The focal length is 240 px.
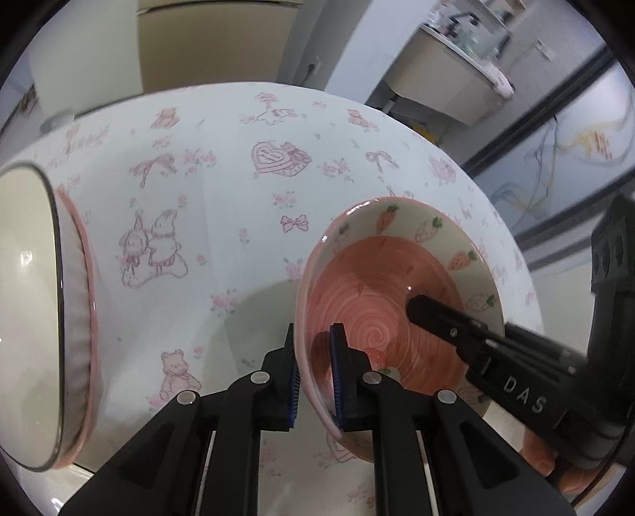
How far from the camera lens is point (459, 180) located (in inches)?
10.00

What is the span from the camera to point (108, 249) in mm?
109

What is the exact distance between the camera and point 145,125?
0.458 ft

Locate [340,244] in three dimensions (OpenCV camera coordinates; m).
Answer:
(0.011, -0.011, 0.111)

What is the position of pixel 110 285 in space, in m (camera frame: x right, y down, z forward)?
(-0.121, 0.010, 0.104)

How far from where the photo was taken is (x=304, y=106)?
0.200m

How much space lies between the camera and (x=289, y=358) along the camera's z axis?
8.8 cm

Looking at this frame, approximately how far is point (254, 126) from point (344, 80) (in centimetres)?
100.5

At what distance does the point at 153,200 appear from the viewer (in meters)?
0.128

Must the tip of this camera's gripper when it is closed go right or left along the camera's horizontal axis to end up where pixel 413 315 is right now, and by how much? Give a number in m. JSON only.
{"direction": "right", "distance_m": 0.060}

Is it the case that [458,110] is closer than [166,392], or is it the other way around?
[166,392]

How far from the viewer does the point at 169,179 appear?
0.135 meters

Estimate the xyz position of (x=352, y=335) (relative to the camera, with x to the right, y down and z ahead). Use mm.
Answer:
(21, 39, 138)

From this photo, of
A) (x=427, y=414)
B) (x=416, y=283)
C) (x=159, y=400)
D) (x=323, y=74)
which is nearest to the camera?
(x=427, y=414)

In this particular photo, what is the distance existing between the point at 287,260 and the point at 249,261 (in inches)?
0.92

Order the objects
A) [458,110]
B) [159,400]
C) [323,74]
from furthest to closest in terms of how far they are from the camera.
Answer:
[458,110] → [323,74] → [159,400]

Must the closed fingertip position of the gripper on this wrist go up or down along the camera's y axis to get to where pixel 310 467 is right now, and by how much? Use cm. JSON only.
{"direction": "down", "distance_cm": 8.4}

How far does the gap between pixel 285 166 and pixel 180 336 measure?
0.135 m

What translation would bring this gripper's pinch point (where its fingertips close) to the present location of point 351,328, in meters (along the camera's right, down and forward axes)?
(0.020, 0.000, 0.007)

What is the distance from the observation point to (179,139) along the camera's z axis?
5.76 inches

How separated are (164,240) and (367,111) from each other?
24.5 cm

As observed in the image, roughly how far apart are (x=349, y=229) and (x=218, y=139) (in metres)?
0.132

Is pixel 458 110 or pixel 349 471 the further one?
pixel 458 110

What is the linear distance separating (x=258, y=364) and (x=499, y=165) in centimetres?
195.2

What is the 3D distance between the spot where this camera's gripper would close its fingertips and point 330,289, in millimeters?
26

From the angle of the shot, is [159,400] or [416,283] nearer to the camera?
[159,400]

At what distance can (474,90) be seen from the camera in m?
0.880
